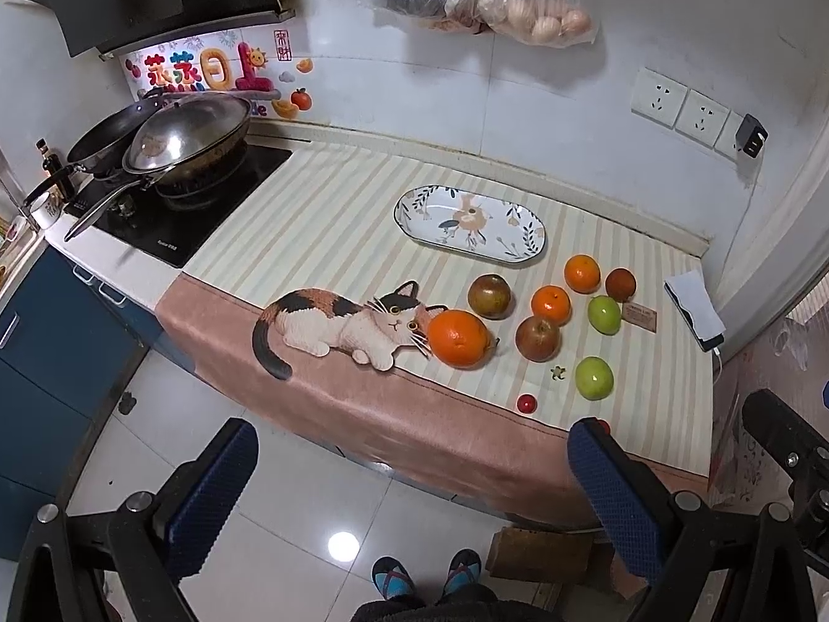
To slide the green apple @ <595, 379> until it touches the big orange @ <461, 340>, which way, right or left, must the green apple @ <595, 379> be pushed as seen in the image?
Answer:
left
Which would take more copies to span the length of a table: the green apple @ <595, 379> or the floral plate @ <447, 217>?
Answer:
the green apple
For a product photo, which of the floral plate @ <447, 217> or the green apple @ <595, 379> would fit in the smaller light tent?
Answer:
the green apple
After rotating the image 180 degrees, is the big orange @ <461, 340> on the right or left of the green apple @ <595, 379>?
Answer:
right
